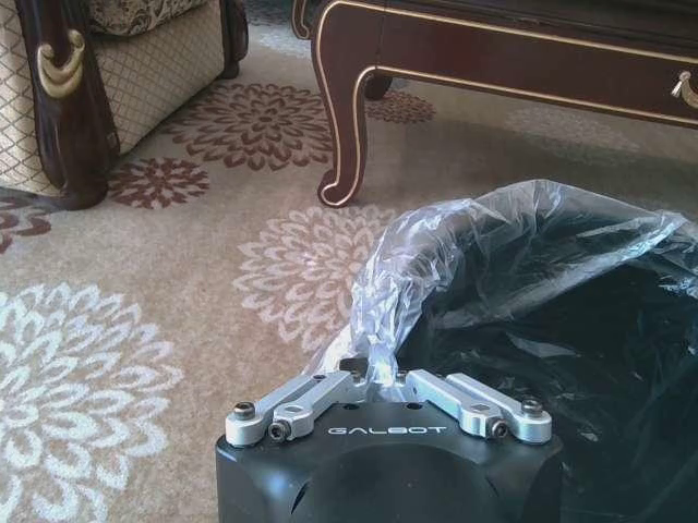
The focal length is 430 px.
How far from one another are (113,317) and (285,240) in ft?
1.107

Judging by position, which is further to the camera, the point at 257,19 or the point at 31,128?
the point at 257,19

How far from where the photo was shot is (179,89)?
113.2 centimetres

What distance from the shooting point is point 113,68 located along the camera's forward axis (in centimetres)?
85.5

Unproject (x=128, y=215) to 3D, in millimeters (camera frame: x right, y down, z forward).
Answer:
(-453, -108, 871)

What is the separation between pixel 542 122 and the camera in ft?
5.016

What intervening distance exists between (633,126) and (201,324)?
1712 millimetres

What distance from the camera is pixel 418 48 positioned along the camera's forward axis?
2.409 ft

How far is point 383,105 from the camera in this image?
1.466 metres

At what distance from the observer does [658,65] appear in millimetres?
695

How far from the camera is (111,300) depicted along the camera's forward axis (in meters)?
0.703

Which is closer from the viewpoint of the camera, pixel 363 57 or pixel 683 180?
pixel 363 57

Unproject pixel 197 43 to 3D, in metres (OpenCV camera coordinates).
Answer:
(-0.420, -0.622, 1.176)

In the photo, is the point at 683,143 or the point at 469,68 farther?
the point at 683,143

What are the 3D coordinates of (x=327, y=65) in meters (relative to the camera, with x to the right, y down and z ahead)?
(-0.041, -0.369, 0.779)

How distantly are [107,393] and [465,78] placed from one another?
29.81 inches

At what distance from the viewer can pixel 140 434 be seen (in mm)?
547

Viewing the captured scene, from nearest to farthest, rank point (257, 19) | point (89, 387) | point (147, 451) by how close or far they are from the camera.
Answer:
point (147, 451) < point (89, 387) < point (257, 19)

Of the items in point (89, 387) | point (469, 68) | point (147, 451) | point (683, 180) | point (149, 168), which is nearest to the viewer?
point (147, 451)

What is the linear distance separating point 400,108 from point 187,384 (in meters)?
1.181

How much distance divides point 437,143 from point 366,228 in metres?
0.518

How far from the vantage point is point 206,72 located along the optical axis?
1.272 meters

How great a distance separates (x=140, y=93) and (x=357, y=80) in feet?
1.701
